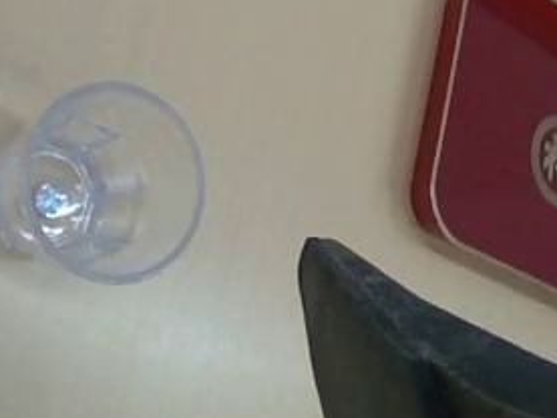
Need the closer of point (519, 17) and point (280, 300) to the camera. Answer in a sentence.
Of point (519, 17) and point (280, 300), nearest the camera position is point (280, 300).
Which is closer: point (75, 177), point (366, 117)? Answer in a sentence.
In the depth comparison of point (75, 177) and point (366, 117), the closer one is point (75, 177).
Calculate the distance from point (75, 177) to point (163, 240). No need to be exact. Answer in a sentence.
distance from point (75, 177) to point (163, 240) is roughly 5 cm
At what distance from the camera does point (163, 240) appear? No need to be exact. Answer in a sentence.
As far as I can tell, point (163, 240) is 33 cm from the camera.
